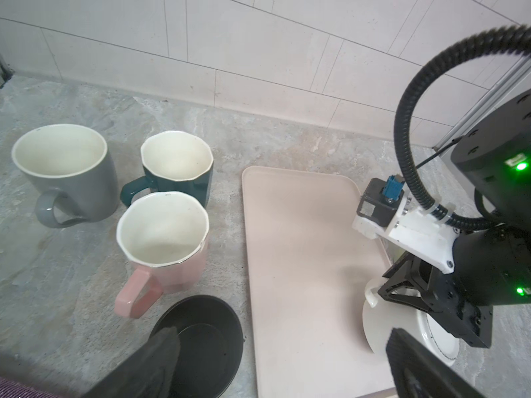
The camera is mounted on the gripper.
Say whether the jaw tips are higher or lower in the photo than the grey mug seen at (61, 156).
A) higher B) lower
B) lower

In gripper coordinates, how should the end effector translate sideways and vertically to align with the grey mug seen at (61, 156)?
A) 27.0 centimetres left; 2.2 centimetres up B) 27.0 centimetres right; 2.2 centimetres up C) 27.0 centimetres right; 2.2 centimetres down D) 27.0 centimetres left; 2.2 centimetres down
A) 27.0 centimetres left; 2.2 centimetres up

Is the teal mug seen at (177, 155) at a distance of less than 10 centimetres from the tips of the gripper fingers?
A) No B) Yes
A) No

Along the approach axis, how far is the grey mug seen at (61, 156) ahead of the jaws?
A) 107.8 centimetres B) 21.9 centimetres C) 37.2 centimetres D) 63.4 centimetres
B) 21.9 centimetres

